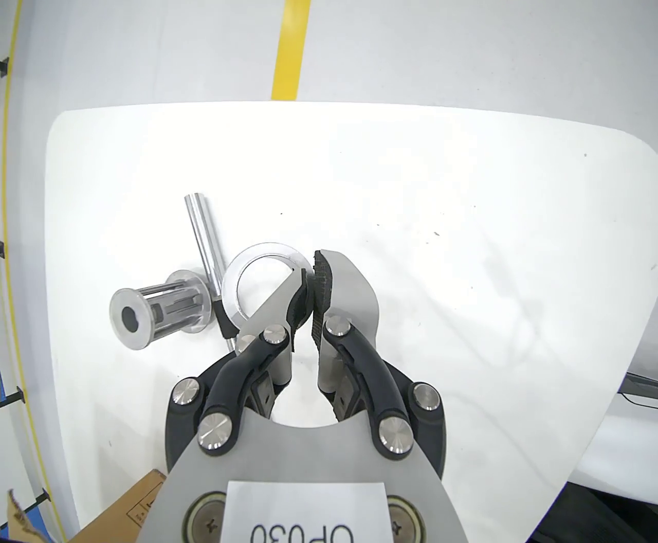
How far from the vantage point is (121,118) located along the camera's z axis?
232 millimetres

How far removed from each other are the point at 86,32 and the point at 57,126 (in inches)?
63.39

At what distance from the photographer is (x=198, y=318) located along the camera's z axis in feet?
0.647

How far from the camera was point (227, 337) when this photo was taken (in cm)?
19.3

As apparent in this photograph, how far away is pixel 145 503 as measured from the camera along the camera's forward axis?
239 mm

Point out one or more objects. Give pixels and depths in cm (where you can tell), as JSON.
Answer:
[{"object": "flat steel ring", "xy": [267, 251]}, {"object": "polished slim rod", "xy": [204, 236]}, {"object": "flanged slotted cylinder", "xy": [157, 311], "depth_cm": 16.5}, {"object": "white desk", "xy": [463, 206]}]

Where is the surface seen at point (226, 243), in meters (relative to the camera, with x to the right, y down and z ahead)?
(-0.076, -0.015, 0.205)

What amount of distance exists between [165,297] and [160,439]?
0.663ft

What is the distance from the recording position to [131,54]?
1040 millimetres

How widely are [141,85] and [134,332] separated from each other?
1.392 m

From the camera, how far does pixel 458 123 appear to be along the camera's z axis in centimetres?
15.1

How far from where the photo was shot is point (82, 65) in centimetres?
115.2

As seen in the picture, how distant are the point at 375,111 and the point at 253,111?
0.306ft

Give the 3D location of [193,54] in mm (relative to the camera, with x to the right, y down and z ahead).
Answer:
(-494, -834, 928)

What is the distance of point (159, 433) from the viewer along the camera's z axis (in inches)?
10.22
